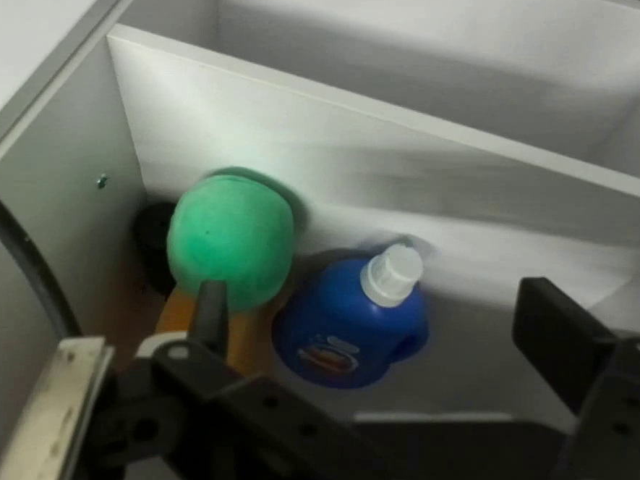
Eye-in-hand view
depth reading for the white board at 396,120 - 0.204 m
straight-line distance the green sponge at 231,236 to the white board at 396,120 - 0.086 m
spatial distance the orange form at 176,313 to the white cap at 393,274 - 0.114 m
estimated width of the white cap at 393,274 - 0.024 m
